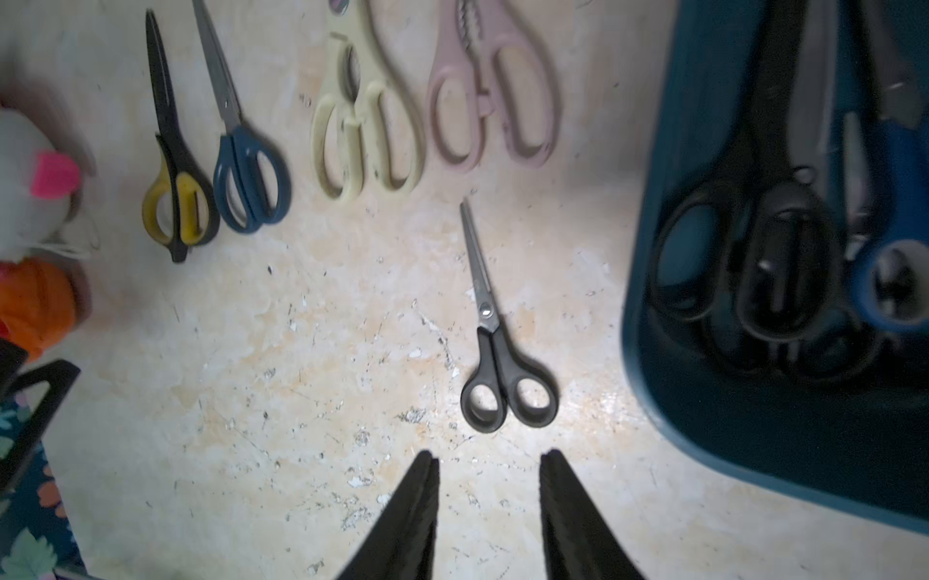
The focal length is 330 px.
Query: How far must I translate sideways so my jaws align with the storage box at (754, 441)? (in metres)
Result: Right by 0.11 m.
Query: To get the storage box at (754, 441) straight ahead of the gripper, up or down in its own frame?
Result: Down.
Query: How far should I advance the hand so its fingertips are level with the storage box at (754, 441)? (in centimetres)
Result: 3 cm.
